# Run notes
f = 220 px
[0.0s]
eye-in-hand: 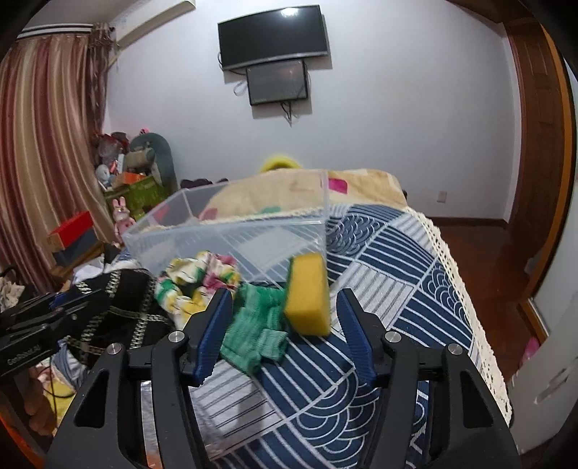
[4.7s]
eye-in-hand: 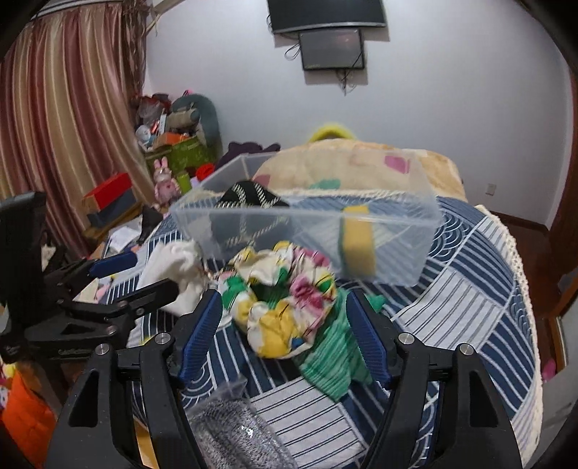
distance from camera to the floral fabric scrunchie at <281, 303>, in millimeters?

133

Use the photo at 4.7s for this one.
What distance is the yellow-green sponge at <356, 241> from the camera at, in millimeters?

162

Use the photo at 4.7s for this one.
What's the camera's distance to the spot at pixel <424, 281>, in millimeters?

167

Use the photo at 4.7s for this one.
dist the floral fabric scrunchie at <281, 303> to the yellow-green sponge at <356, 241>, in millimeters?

73

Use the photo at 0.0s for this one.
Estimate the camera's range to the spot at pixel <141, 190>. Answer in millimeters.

1377

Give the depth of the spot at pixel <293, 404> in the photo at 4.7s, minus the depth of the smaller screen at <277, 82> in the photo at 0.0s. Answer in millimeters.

-1063

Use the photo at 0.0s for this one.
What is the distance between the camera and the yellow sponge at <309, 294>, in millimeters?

160

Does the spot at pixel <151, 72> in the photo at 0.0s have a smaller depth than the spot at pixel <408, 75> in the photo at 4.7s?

No.

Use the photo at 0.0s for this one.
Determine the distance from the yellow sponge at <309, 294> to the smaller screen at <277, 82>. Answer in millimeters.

1466

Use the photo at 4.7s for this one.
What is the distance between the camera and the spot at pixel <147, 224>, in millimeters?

679

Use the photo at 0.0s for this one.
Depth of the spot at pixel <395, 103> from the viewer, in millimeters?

1167

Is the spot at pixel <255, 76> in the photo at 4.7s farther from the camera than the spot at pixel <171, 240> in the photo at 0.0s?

Yes.

